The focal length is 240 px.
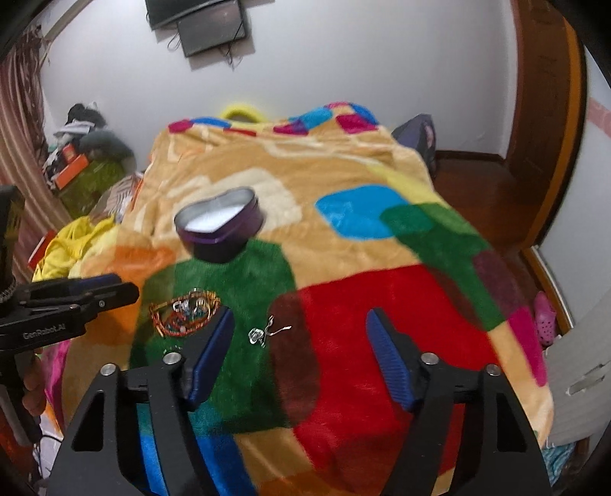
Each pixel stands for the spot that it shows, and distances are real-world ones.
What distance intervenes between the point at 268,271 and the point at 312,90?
139.2cm

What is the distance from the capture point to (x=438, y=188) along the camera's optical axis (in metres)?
1.224

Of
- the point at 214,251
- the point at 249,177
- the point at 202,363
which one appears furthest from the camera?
the point at 249,177

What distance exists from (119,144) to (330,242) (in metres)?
1.842

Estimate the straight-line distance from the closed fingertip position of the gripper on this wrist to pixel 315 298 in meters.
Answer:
0.045

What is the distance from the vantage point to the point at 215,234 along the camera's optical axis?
0.207 metres

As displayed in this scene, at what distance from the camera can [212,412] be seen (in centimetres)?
11.6

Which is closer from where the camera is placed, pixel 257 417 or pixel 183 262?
pixel 257 417

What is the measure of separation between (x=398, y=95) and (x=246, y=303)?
1579 millimetres

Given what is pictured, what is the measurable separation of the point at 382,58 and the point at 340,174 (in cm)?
132.4

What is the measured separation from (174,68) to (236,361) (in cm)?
165.6

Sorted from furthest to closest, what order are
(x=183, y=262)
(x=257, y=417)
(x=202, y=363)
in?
1. (x=183, y=262)
2. (x=257, y=417)
3. (x=202, y=363)

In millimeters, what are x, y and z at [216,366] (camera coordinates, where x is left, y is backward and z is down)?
(32, -81, 45)

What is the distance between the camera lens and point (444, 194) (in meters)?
1.184

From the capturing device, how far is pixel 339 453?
96 mm

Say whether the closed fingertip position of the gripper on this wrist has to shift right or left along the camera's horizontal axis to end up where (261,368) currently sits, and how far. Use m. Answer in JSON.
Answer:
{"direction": "left", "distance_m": 0.025}

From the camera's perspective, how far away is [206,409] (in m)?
0.117

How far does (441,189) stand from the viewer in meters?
1.214

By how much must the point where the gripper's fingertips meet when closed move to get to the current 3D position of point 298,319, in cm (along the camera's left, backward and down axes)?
(0.0, -3.4, 1.1)

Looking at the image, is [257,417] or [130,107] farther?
[130,107]

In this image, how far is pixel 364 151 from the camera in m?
0.456

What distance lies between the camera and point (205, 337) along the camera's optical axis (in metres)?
0.083

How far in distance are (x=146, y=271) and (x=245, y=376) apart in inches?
6.57

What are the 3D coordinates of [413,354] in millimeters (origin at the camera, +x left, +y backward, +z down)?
(-43, -74, 38)

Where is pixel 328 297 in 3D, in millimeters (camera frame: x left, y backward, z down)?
(-23, -170, 33)

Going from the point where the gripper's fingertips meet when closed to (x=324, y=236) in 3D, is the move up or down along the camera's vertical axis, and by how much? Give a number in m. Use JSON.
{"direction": "up", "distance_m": 0.052}

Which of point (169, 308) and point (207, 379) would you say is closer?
point (207, 379)
